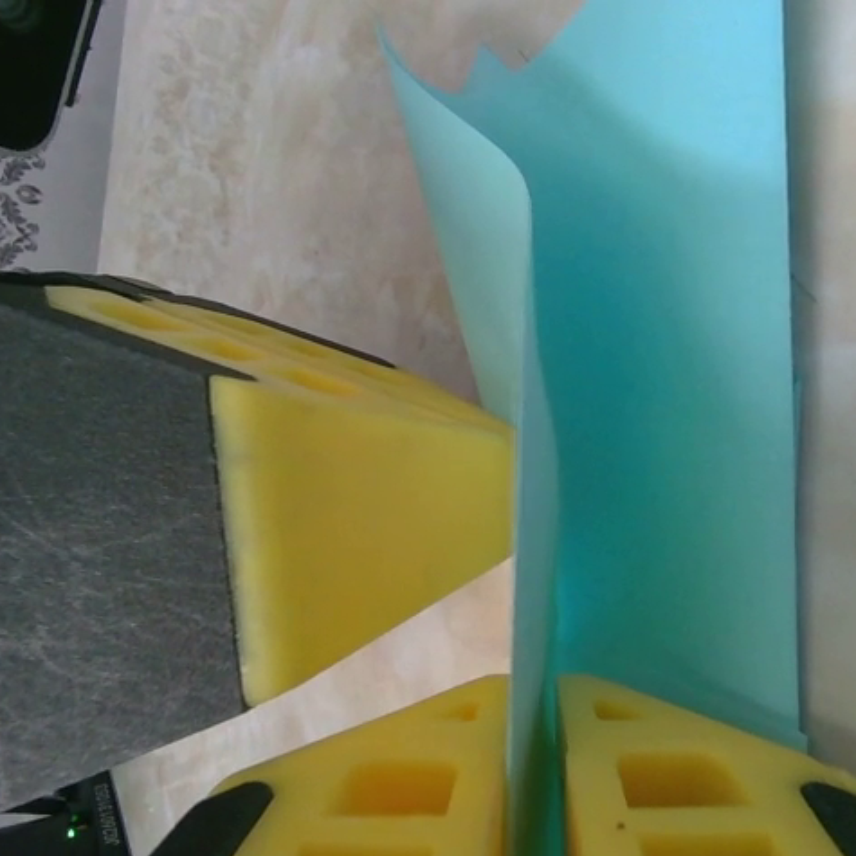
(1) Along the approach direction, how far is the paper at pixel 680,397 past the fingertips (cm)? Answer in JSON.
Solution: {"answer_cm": 1.6}
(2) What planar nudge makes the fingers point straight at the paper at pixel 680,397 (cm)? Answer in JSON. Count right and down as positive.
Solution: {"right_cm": 1.8, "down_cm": -3.7}
